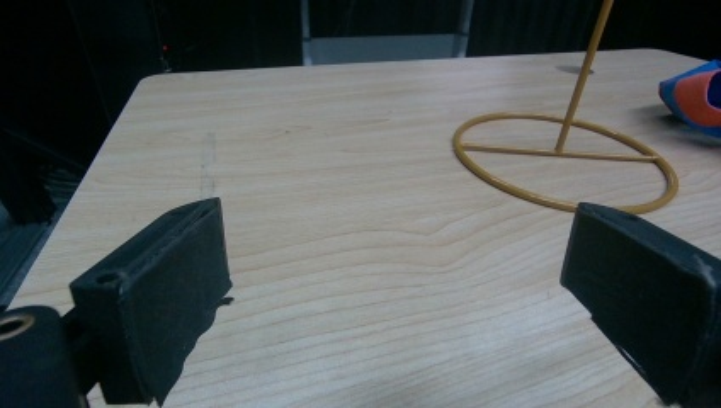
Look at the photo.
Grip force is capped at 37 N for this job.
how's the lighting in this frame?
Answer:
Fairly dim, dark background
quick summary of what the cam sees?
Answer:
A light wood-grain table between two dark gripper fingers, with a yellowish stand with an upright rod and a blue and orange object at the right edge.
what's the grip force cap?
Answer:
37 N
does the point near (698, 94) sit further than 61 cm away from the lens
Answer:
No.
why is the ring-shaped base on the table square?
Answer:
It's not square, it's round with a bar across the middle.
